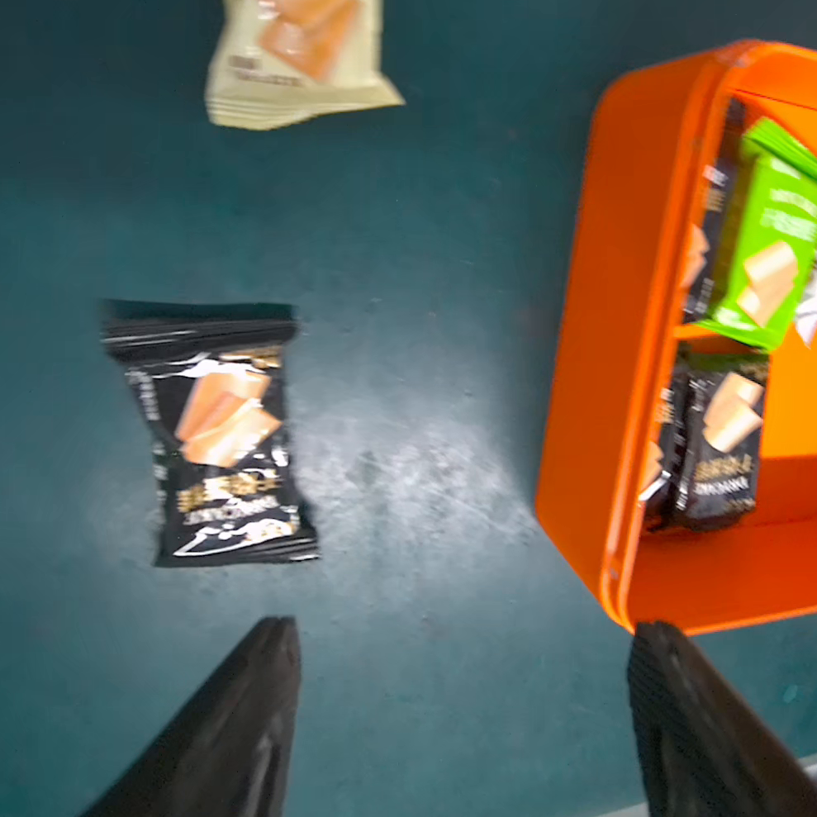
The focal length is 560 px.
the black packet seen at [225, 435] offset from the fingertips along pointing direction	7.6 cm
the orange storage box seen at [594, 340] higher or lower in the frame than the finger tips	higher
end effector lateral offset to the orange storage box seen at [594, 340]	4.3 cm to the right
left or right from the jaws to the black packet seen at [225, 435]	left
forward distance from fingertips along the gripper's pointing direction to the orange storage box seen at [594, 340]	11.0 cm
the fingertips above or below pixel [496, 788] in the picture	above
